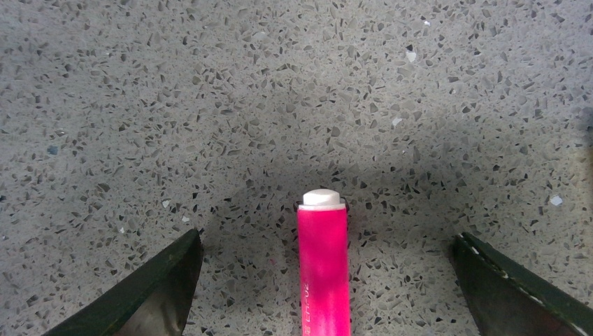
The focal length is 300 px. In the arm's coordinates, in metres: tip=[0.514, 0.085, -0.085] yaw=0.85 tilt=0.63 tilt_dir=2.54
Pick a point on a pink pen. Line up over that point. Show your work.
Pink pen: pixel (322, 209)
Spot straight below the gripper: (321, 238)
Gap right in the picture ≈ 0.001 m
Gap up in the picture ≈ 0.010 m
Picture right, in the arm's axes = (cos(yaw), sin(yaw)) = (cos(0.85), sin(0.85)) = (0.660, 0.751)
Picture up, in the arm's axes = (-sin(yaw), cos(yaw)) = (-0.751, 0.660)
Move = gap right × picture right + gap up × picture up = 0.001 × (0.660, 0.751) + 0.010 × (-0.751, 0.660) = (-0.007, 0.007) m
New position = tip + move = (0.514, 0.085) + (-0.007, 0.007) = (0.507, 0.092) m
Distance to move = √((-0.007)² + 0.007²) = 0.010 m
Lined up before moving (within 0.02 m)? 0.010 < 0.02, so yes
